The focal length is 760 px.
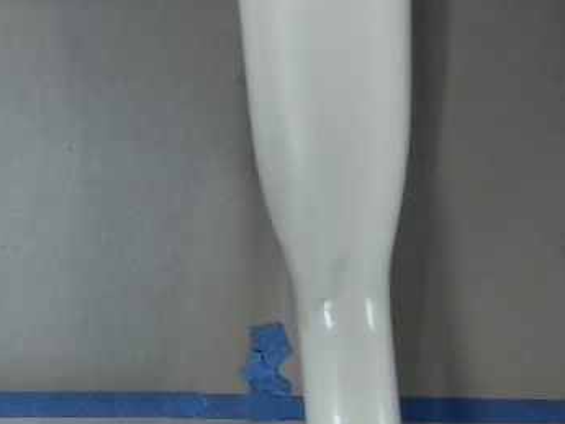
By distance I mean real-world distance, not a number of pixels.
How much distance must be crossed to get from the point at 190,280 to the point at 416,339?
77 millimetres

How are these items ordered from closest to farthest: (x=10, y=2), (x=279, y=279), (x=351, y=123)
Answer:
1. (x=351, y=123)
2. (x=10, y=2)
3. (x=279, y=279)

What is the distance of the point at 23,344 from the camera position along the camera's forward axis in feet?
0.839

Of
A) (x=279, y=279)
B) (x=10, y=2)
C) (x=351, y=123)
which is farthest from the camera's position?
(x=279, y=279)

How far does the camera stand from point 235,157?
9.55 inches

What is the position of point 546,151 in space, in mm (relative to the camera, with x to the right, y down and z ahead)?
(82, -19, 239)

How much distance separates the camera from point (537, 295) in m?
0.252

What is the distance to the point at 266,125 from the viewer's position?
19.3cm

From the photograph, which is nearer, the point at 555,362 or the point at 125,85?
the point at 125,85

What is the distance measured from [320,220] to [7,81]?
110mm

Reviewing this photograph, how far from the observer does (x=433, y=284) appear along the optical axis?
24.9 cm

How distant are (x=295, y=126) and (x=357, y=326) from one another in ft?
0.186

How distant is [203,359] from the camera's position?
260mm

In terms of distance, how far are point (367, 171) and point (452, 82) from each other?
0.057 metres

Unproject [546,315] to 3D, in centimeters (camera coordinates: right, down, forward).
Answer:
(8.7, 3.4, 25.3)

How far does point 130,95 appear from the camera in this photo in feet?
0.774

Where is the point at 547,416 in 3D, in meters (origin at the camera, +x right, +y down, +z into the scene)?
(0.090, 0.070, 0.262)

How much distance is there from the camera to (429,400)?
260mm

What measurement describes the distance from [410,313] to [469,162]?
0.053 metres

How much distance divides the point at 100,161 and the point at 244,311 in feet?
0.226

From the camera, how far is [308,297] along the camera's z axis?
8.07 inches

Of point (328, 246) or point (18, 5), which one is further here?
point (18, 5)
